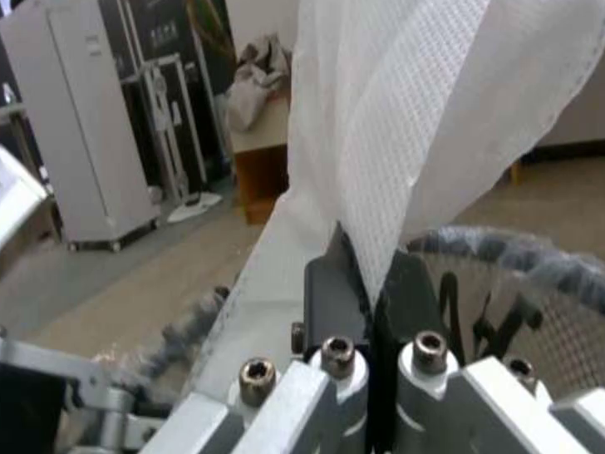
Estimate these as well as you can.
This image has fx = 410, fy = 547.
camera-to-surface at (52, 148) distance:
8 ft
3D dist the surface at (52, 148) to the surface at (386, 62):
9 ft
the surface at (86, 115) camera depth:
7 ft
Euclidean the surface at (86, 115)–the surface at (546, 70):
8 ft
extra depth of the surface at (203, 114) over the surface at (38, 451):
10 ft
measured depth of the surface at (119, 114):
8 ft
